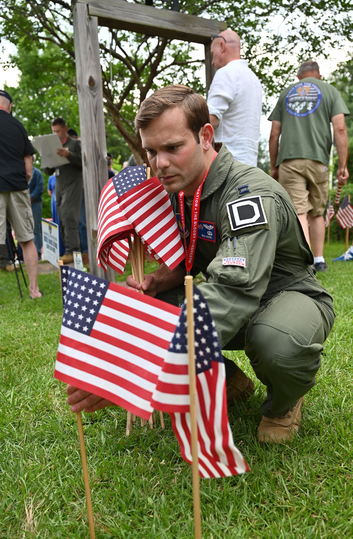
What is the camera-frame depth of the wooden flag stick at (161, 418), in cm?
217.2
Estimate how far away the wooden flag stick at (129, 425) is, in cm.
210.4
